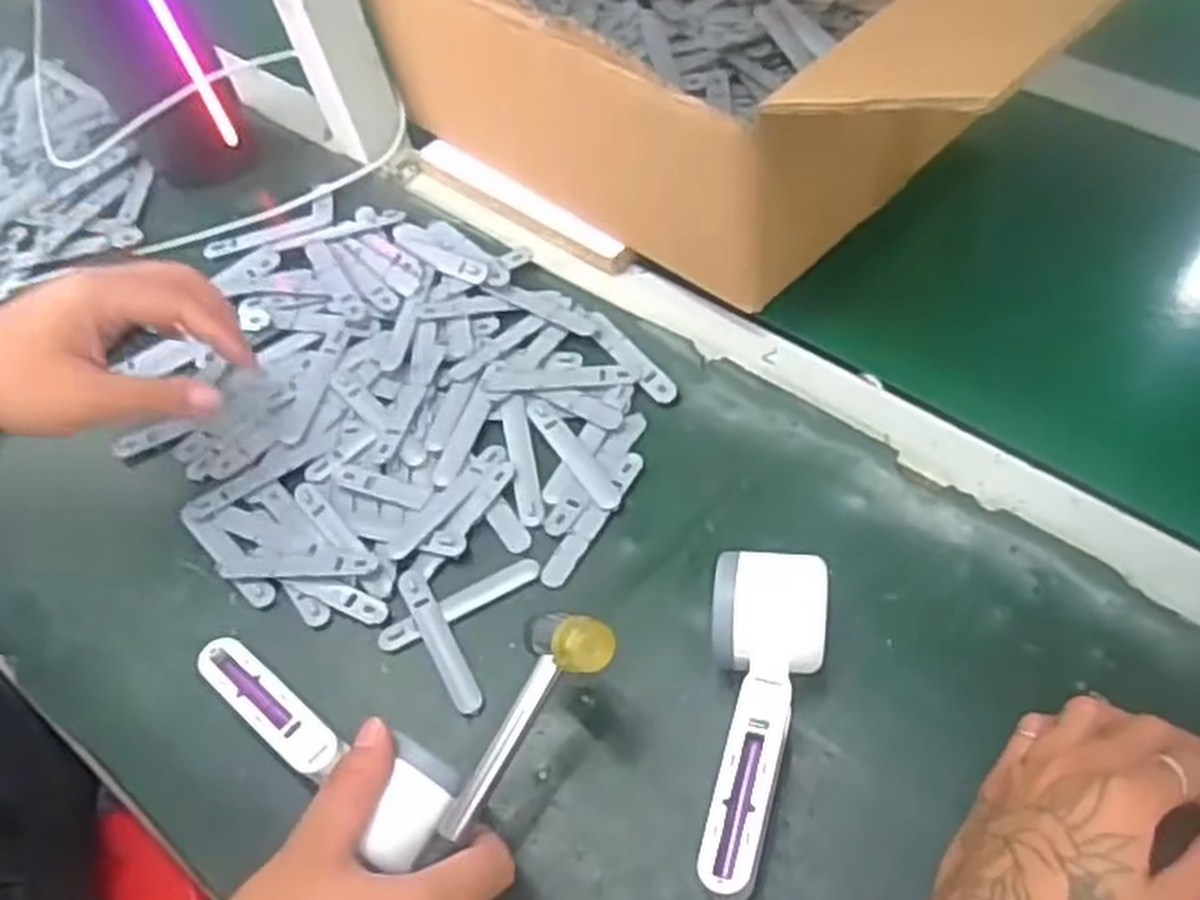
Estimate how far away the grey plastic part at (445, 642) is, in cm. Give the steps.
Edge pixels: (405, 571), (473, 716)
True span ≈ 8.7 cm
Apparent span = sqrt((473 - 405)^2 + (716 - 571)^2) = 160 px
Focal length ≈ 980 px
Depth = focal length * true span / apparent span = 980 * 8.7 / 160 = 53.3 cm
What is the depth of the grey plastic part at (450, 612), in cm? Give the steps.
Edge pixels: (378, 647), (539, 566)
True span ≈ 10.0 cm
Apparent span = sqrt((539 - 378)^2 + (647 - 566)^2) = 180 px
Depth = focal length * true span / apparent span = 980 * 10.0 / 180 = 54.4 cm
